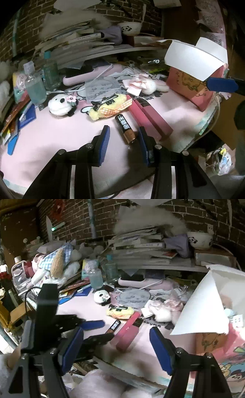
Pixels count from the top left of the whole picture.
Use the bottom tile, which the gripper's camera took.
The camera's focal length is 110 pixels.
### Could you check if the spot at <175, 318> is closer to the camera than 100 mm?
No.

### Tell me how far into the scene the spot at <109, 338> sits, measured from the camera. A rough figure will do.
The depth is 203 mm.

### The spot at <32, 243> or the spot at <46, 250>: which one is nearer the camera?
Should be the spot at <46, 250>.

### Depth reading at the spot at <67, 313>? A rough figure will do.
Roughly 306 mm.

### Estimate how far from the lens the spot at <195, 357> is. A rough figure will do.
Depth: 67 mm.

